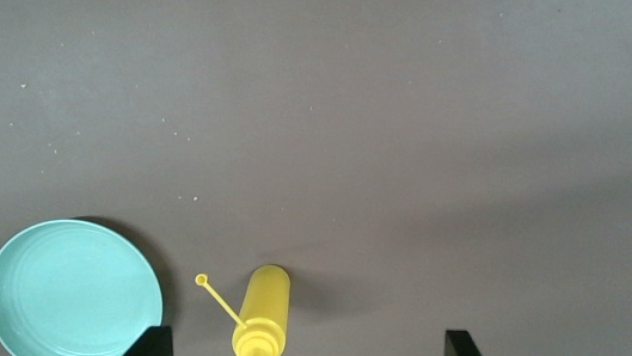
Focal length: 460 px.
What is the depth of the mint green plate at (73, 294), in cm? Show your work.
Actual size ≈ 19.3 cm
Edges: (8, 351), (128, 242)
Size in the image = √((128 − 8)² + (351 − 242)²) = 162 px
Depth = focal length × actual size / size in the image = 460 × 19.3 / 162 = 54.8 cm
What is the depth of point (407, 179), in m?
0.533
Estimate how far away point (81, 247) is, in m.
0.530
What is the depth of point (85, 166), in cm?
52.3
